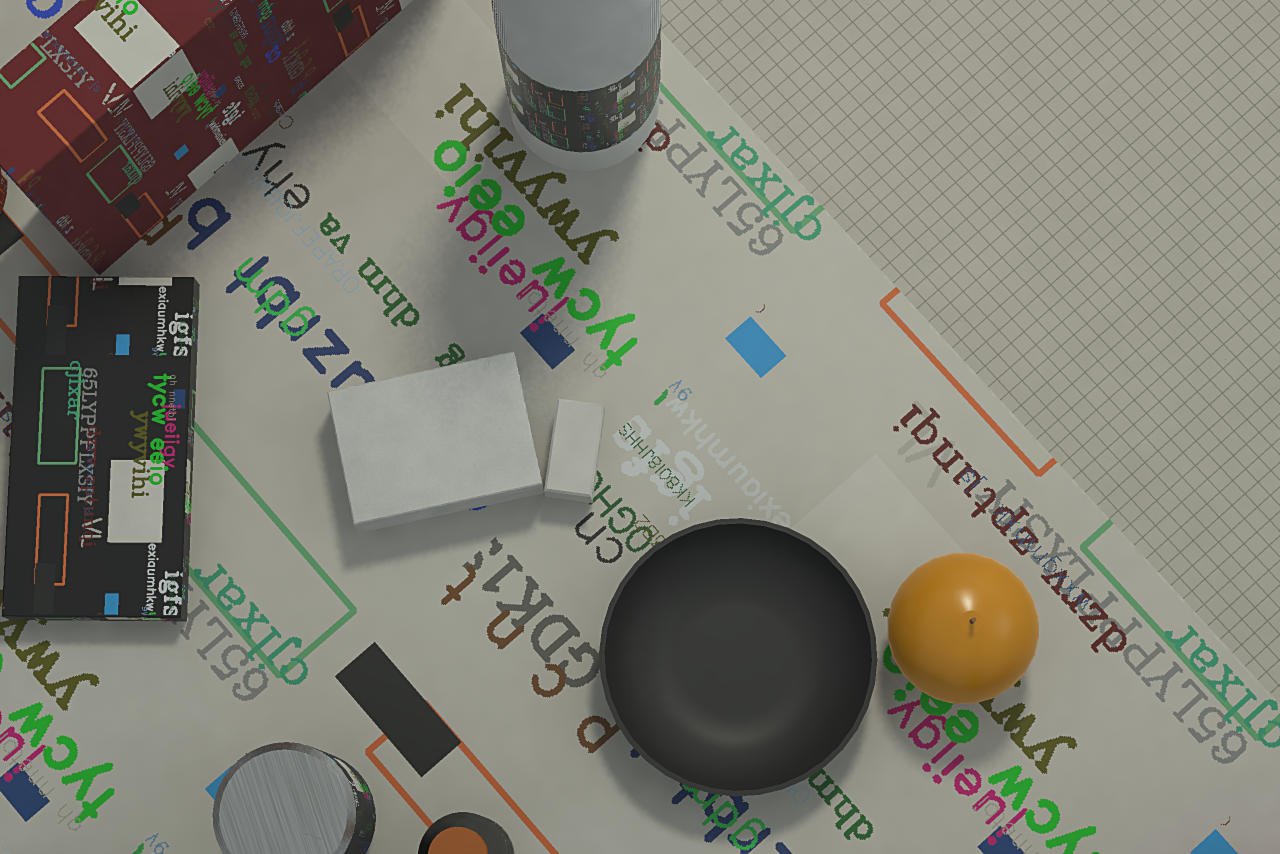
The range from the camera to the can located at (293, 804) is 1.33 m.
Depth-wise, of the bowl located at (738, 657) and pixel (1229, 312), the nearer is the bowl located at (738, 657).
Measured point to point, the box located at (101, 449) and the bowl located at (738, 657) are 0.38 m apart.
